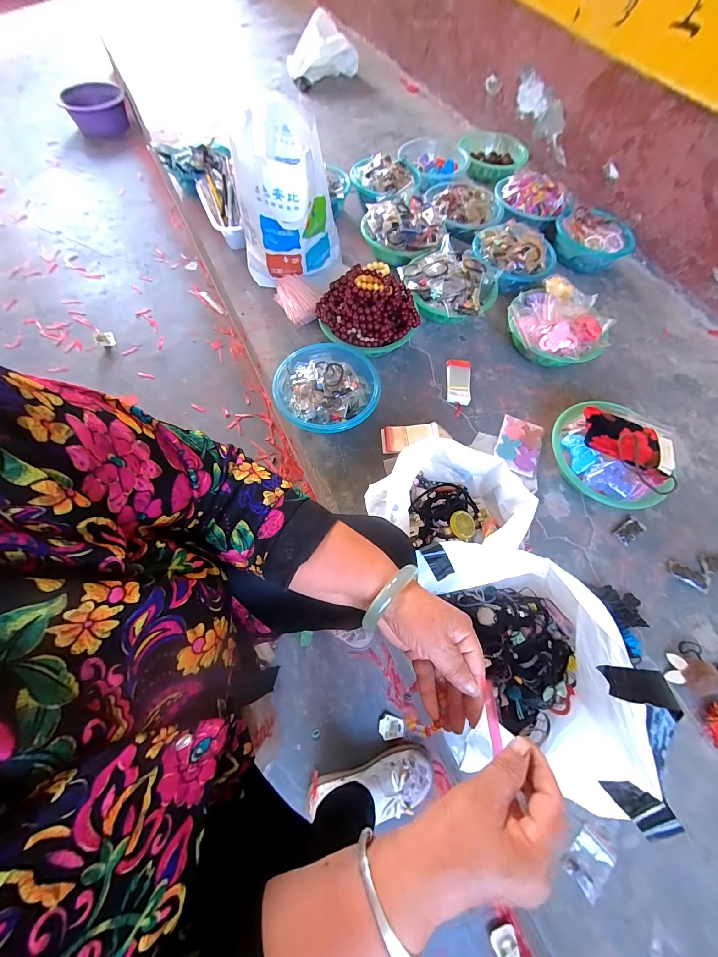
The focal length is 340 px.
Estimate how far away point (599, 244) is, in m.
0.950
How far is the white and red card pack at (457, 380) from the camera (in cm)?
81.2
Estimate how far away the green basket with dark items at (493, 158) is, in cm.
117.8
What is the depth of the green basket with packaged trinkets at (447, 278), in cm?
87.5
